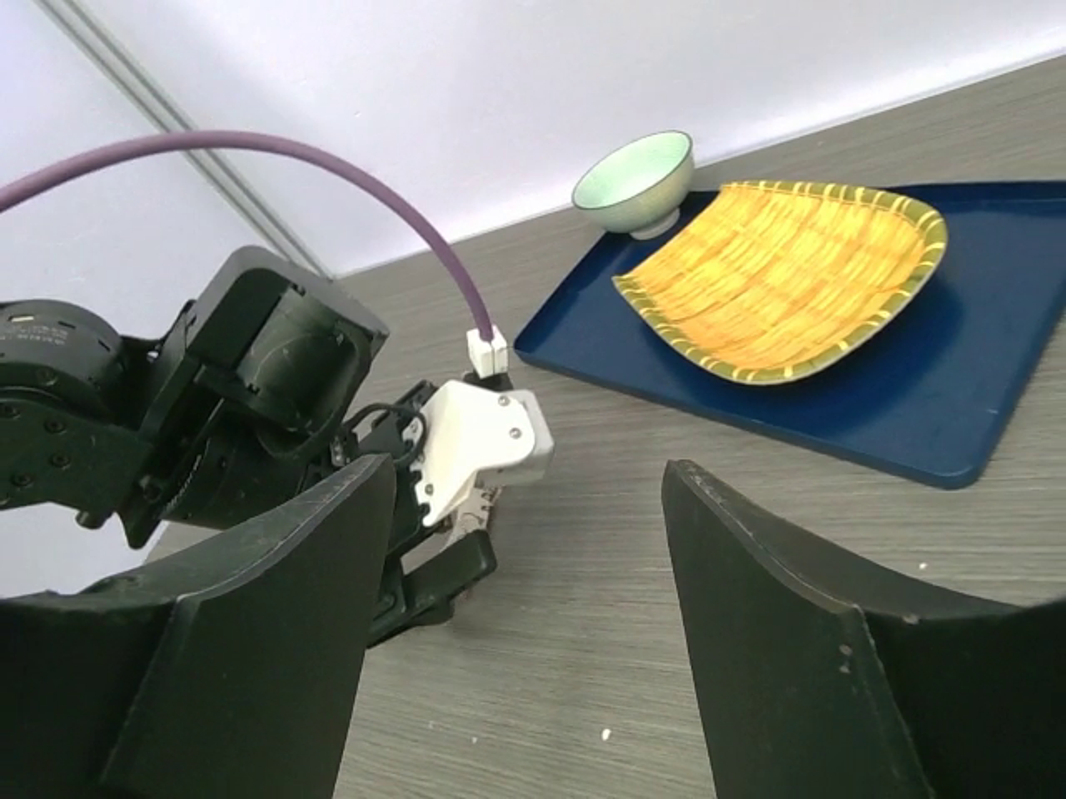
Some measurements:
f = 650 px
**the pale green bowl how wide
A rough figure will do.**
~11 cm

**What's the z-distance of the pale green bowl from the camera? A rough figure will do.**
~58 cm

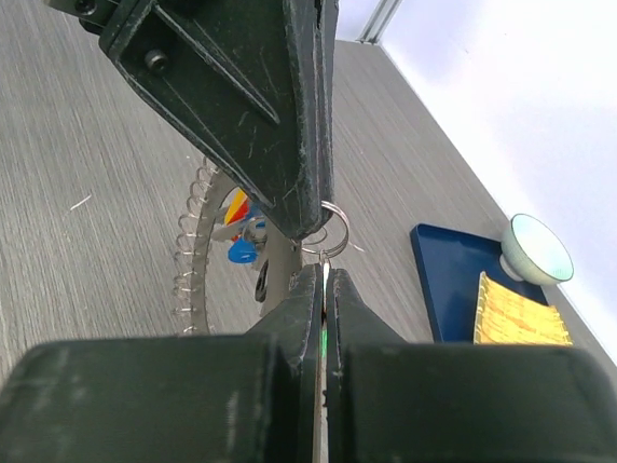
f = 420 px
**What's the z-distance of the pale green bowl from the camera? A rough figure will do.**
~61 cm

